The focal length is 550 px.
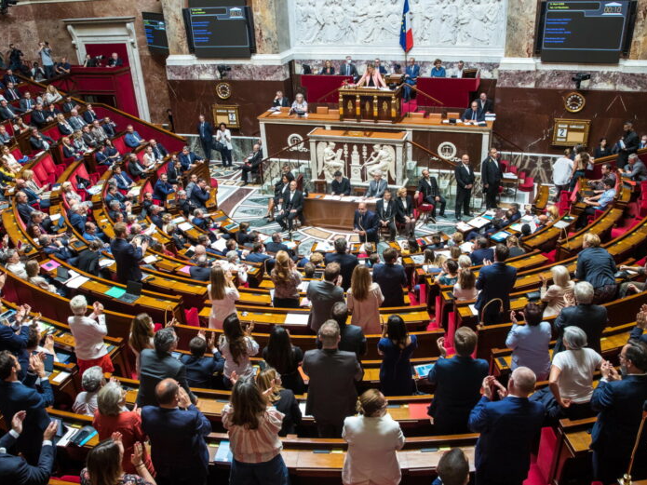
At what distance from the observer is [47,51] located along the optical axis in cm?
1834

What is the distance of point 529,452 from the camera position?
3.53 m

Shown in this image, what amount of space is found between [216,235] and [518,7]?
9604mm

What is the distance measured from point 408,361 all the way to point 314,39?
49.2 ft

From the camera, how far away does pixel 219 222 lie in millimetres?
11509

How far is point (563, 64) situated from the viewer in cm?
1384

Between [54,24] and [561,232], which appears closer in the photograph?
[561,232]

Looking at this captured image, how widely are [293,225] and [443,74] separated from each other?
6717 millimetres

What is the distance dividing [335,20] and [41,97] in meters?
8.85

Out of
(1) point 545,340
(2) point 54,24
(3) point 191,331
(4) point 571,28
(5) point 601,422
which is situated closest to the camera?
(5) point 601,422

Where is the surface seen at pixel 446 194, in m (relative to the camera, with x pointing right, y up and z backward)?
(3.09, 1.22, -13.90)

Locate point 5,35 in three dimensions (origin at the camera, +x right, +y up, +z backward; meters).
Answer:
(-10.42, 6.77, -18.31)

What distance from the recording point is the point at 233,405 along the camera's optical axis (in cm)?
342

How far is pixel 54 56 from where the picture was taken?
765 inches

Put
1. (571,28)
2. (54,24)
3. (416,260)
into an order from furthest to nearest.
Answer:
(54,24) → (571,28) → (416,260)

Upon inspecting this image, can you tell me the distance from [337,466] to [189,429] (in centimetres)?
107

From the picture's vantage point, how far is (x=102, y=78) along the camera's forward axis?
18734 millimetres

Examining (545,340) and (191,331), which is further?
(191,331)

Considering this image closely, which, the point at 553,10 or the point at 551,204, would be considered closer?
the point at 551,204

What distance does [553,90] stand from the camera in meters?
14.1

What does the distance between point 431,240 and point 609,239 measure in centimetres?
287

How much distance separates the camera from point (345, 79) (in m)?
16.1

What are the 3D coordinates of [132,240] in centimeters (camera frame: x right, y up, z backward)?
(-269, 3, -786)
